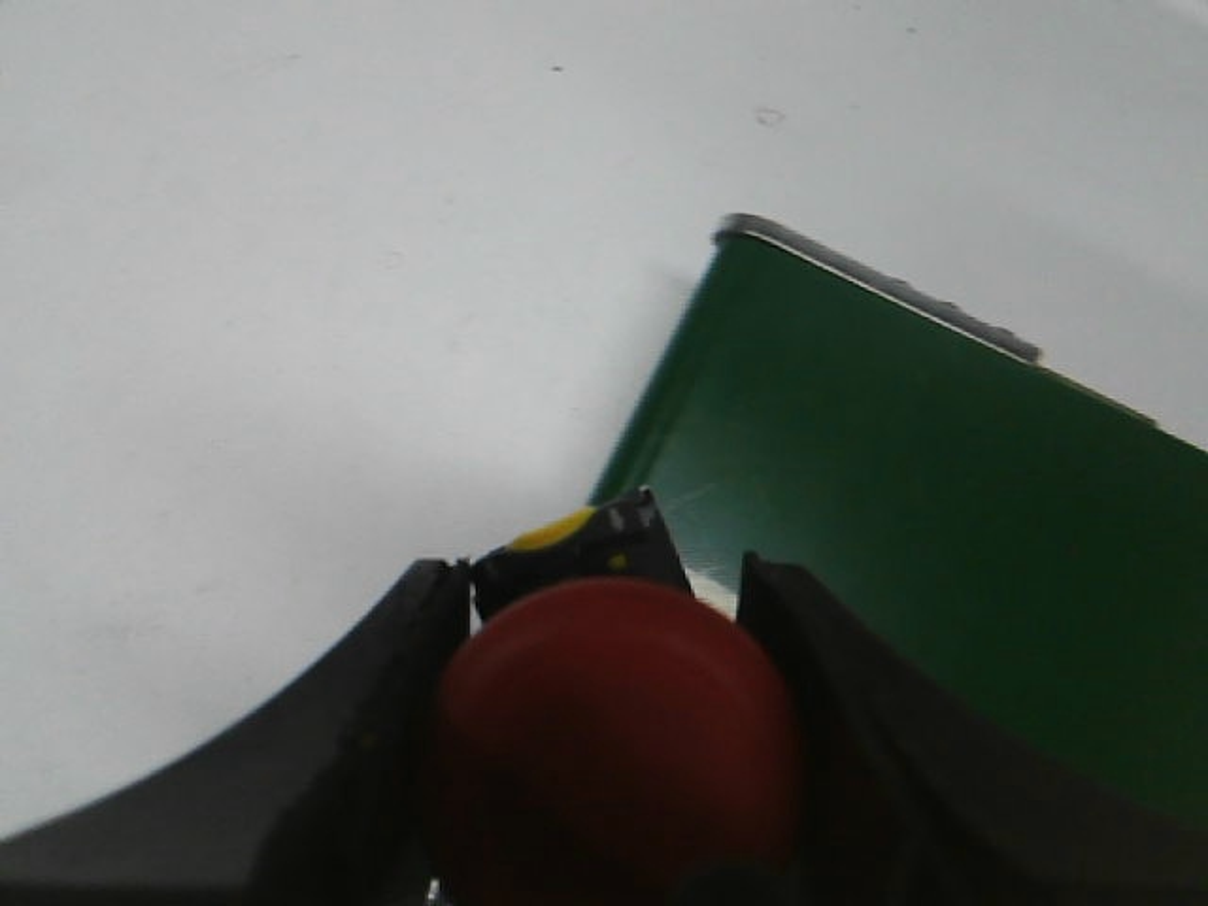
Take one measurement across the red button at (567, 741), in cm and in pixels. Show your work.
Real size ≈ 3.7 cm
Edge pixels: (435, 741), (793, 741)
Apparent size = 793 - 435 = 358 px
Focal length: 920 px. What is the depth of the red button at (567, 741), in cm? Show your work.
Distance = focal length · real size / apparent size = 920 · 3.7 / 358 = 9.5 cm
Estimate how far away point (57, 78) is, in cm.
29.0
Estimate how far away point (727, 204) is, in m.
0.296
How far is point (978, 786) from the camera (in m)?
0.071
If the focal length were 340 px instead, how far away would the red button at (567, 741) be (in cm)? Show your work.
Distance = focal length · real size / apparent size = 340 · 3.7 / 358 = 3.5 cm
